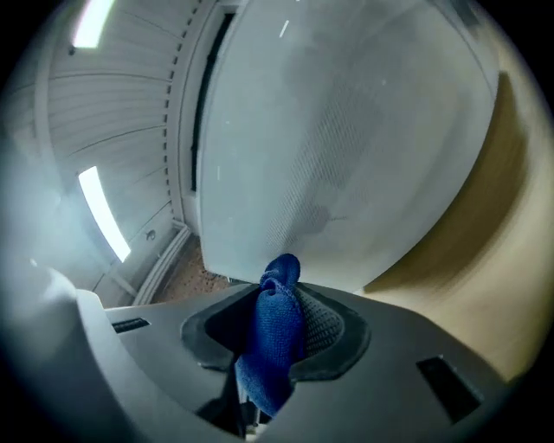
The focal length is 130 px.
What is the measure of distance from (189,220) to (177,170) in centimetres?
130.2

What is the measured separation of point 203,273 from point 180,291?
23.97 inches

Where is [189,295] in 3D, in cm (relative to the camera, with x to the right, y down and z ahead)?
(-166.4, 149.1, 210.3)

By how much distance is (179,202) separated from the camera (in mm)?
2521

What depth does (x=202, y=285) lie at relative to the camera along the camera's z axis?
92.51 inches

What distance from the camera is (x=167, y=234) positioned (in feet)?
8.578

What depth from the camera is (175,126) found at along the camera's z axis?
161.4 cm

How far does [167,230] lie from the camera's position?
8.468 feet

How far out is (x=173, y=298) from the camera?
1928 mm

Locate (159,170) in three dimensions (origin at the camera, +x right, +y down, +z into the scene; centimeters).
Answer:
(-207.5, -90.4, 185.4)

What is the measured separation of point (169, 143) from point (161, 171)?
542mm

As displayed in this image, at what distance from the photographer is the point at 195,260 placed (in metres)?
2.692

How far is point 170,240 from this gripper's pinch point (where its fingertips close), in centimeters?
376.0

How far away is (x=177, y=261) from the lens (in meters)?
2.514

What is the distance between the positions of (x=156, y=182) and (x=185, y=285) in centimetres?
209.2

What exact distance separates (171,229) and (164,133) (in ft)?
7.133

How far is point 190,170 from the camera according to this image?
2414 millimetres

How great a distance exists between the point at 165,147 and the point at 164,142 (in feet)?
0.364

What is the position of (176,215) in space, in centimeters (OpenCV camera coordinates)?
(-233.7, -11.2, 271.7)
